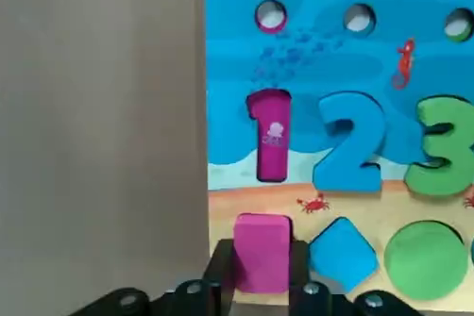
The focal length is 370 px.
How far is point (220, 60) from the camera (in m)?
0.139
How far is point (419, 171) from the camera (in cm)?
14.4
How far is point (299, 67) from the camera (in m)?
0.139
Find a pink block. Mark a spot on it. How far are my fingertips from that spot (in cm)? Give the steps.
Where the fingertips would meet: at (263, 259), depth ≈ 15.6 cm
Pink block: at (262, 254), depth ≈ 14.9 cm
Forward = object depth - fingertip depth = 14.9 - 15.6 = -0.7 cm
Right of the fingertips ≈ 0.0 cm
Down from the fingertips ≈ -0.4 cm
Total distance = sqrt(forward^2 + right^2 + down^2) = sqrt((-0.7)^2 + 0.0^2 + (-0.4)^2) = 0.8 cm
